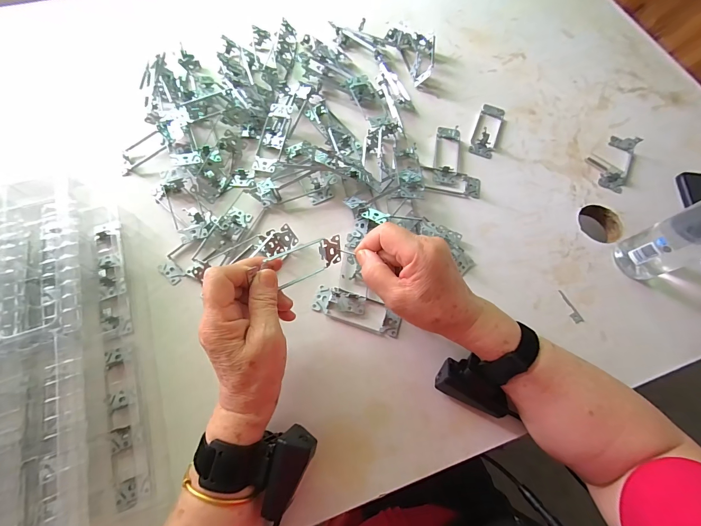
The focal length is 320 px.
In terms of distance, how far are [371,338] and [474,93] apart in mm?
436

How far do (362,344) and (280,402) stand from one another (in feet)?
0.352

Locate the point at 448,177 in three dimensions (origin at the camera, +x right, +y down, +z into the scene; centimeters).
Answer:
(14.1, -12.2, 45.4)

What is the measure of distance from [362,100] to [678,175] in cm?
47.6

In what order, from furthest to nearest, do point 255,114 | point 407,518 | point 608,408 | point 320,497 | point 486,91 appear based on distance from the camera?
point 486,91, point 255,114, point 407,518, point 320,497, point 608,408

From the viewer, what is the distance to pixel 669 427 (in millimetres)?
287

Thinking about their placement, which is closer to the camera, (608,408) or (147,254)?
(608,408)

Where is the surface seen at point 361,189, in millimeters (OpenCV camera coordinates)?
(15, -103, 445)

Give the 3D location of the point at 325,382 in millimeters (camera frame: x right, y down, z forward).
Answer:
(-27, 131, 348)

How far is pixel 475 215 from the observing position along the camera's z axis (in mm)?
440

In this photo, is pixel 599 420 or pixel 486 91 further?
pixel 486 91

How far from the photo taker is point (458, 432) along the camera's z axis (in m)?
0.340

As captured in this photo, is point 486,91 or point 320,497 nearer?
point 320,497

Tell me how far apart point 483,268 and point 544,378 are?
0.519 ft

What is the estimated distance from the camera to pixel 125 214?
1.340 ft

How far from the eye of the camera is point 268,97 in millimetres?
494

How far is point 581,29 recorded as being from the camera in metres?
0.594

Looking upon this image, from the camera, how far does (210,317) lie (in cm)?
25.3

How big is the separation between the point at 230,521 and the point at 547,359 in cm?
30.6

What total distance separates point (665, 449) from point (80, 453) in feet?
1.698

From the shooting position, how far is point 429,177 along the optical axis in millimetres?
457

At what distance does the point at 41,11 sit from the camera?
0.557 m

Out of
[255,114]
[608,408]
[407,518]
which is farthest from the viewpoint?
[255,114]
